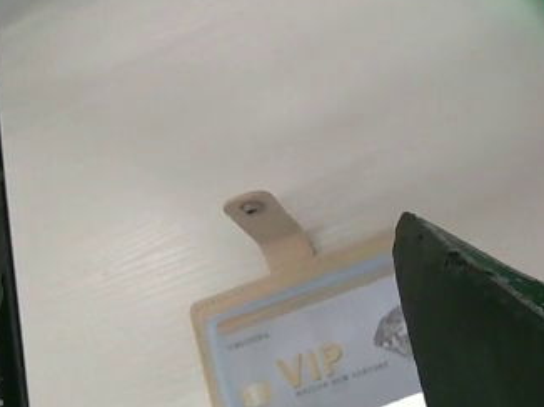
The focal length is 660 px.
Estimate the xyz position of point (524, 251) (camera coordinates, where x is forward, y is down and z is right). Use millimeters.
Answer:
(276, 19, 102)

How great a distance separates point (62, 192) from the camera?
1.154 feet

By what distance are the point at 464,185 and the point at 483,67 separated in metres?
0.062

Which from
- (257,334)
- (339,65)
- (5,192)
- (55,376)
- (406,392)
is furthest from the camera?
(5,192)

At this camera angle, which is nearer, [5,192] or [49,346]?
[49,346]

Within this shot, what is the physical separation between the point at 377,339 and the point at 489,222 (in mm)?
68

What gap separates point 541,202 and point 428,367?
6.75 inches

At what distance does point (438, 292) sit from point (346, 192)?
0.180 m

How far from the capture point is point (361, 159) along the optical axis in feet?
1.021

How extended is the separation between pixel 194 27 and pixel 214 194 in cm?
11.0

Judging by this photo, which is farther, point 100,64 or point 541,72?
point 100,64

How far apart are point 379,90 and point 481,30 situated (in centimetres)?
5.7

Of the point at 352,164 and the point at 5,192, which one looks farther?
the point at 5,192

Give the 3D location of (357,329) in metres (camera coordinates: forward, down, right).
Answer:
(0.276, 0.051, 0.034)

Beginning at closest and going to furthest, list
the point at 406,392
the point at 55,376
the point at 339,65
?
the point at 406,392 < the point at 55,376 < the point at 339,65

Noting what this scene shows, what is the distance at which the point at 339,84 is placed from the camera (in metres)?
0.330

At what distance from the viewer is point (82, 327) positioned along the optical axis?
317 mm

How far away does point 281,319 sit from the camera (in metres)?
0.286

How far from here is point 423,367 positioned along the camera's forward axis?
0.452 ft

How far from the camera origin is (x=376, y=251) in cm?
28.9

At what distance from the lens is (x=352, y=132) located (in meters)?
0.318

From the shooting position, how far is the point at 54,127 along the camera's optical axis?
1.221 feet

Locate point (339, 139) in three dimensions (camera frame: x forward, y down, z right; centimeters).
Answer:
(31.9, -3.1, 3.2)
